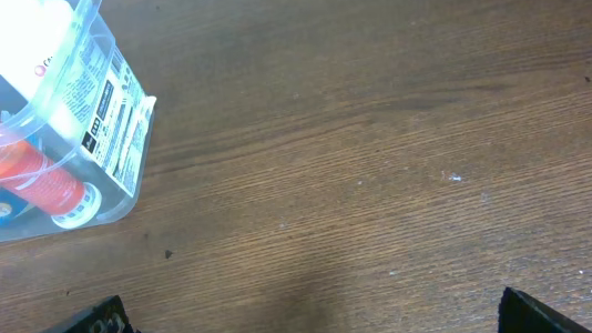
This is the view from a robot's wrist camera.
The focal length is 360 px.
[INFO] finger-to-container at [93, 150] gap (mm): 166
